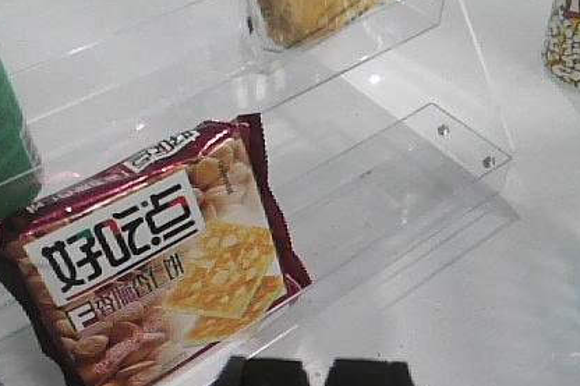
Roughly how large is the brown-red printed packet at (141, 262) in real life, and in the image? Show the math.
Real size ≈ 13.3 cm
Edge pixels: (35, 328), (268, 184)
Size in pixels = √((268 - 35)² + (328 - 184)²) = 274 px
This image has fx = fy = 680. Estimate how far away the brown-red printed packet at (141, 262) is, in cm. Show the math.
Distance = focal length · real size / size in pixels = 680 · 13.3 / 274 = 33.0 cm
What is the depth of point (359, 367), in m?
0.111
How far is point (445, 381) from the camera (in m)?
0.388
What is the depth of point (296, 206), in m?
0.473
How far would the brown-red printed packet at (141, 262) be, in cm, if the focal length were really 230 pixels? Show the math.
Distance = focal length · real size / size in pixels = 230 · 13.3 / 274 = 11.2 cm
